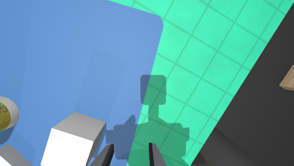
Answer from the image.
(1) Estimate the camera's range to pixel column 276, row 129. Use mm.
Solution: 953mm
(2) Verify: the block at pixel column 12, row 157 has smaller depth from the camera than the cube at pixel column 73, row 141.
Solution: no
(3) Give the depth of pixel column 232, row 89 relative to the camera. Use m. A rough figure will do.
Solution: 0.23m
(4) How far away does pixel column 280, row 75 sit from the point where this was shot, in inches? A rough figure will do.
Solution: 35in
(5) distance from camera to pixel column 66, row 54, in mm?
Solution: 205mm
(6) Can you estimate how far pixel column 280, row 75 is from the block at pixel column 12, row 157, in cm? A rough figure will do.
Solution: 140cm
